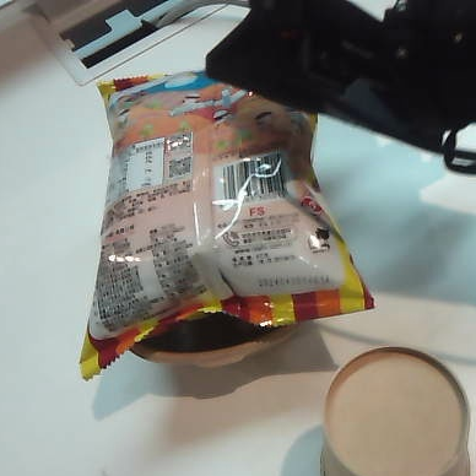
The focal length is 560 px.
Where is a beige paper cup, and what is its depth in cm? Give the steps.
Position in the image: (396, 410)
Edge pixels: (323, 448), (466, 448)
Size in pixels = 466 - 323 = 143 px
Physical size ~ 5.1 cm
Depth = focal length * physical size / size in pixels = 560 * 5.1 / 143 = 20.0 cm
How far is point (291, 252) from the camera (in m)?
0.248
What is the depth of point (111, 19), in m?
0.494
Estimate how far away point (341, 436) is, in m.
0.202
